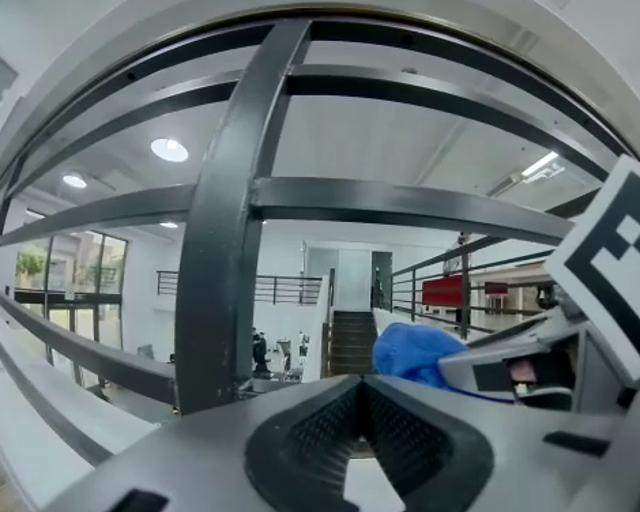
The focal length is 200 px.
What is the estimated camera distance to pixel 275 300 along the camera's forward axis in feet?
21.352

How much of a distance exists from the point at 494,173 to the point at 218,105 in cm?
592.2

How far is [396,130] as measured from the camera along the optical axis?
353.0 cm

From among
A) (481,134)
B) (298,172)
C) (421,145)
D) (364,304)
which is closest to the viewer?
(481,134)

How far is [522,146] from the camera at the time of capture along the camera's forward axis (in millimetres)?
2598

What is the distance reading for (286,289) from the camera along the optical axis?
22.044 ft

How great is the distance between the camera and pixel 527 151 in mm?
2643

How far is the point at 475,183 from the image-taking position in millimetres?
4231

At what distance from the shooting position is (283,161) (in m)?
5.034

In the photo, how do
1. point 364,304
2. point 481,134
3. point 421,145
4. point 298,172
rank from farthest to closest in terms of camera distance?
point 364,304, point 298,172, point 421,145, point 481,134

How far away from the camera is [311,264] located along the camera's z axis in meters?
8.323

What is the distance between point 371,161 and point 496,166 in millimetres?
2934

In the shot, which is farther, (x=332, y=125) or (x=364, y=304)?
(x=364, y=304)

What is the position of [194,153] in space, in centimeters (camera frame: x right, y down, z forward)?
(-304.4, -244.2, 447.7)

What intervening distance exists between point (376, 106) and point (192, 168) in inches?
184.94

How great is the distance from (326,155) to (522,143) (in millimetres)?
4197

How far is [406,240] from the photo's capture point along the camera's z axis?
6.379 meters

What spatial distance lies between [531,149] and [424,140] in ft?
7.345

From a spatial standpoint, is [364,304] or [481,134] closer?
[481,134]

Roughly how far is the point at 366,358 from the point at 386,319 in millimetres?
1046

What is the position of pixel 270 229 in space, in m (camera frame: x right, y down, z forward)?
(-1.636, -0.874, 6.836)

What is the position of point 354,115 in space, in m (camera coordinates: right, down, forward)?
(0.542, -2.597, 3.387)

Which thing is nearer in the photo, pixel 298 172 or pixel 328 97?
pixel 328 97
